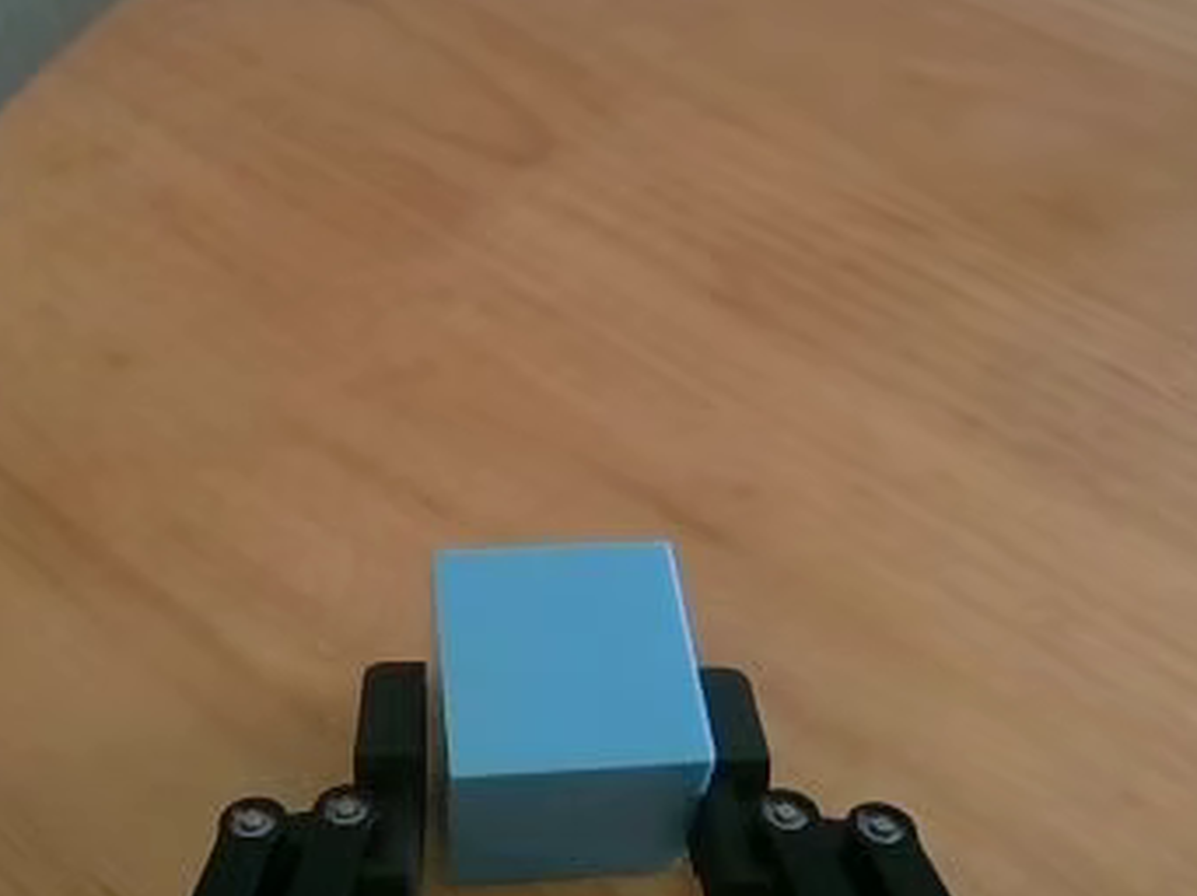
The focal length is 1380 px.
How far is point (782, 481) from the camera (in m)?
0.218
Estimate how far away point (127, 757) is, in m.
0.182
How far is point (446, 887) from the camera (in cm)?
16.9
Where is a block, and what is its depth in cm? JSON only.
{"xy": [575, 736], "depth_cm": 14.6}
